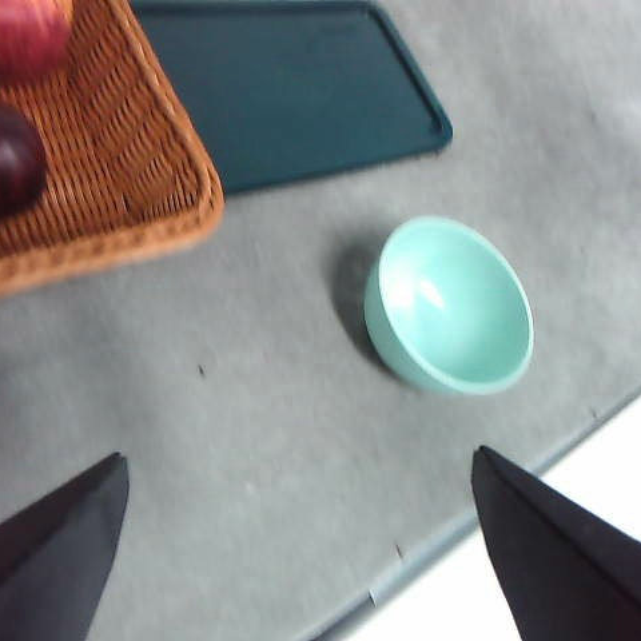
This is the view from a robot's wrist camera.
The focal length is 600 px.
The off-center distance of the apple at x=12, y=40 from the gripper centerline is 6.0 inches left.
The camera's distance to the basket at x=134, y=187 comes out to 14.4 inches.
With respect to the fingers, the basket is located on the left.
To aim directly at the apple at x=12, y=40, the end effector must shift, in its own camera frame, up.
